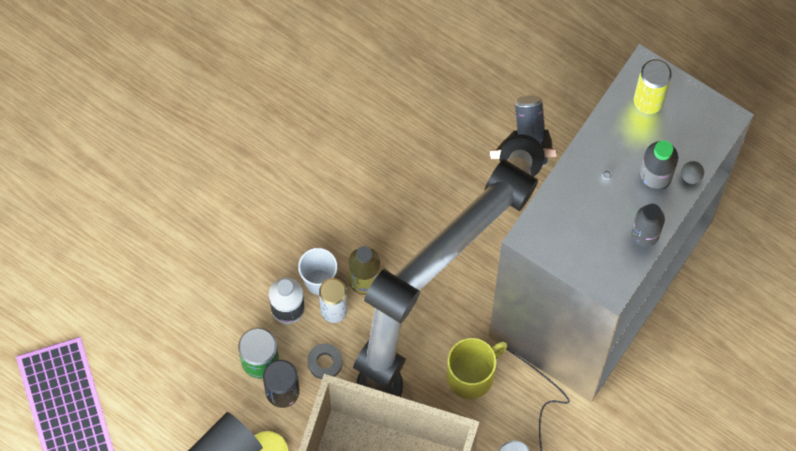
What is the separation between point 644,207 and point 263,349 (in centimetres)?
90.0

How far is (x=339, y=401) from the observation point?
16.141ft

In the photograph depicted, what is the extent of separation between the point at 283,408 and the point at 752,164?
104.9 cm

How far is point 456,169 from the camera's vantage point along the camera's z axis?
16.932 feet

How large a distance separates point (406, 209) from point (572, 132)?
36.7cm

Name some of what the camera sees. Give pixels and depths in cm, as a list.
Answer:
- bottle (648, 225): 438.3 cm

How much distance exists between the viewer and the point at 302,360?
5041 mm

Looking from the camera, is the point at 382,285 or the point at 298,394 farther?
the point at 298,394

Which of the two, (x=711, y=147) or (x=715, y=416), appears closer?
(x=711, y=147)

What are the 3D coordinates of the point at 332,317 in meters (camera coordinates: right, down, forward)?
(-0.126, 0.177, 5.021)

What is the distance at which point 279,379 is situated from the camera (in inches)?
193.07

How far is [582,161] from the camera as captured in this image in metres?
4.519

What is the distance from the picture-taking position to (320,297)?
4944mm

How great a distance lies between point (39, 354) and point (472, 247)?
868 millimetres

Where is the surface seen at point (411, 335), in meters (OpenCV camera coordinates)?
(0.026, 0.214, 5.057)

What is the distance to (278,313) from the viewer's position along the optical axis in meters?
5.004

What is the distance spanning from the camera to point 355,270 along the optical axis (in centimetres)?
495.8
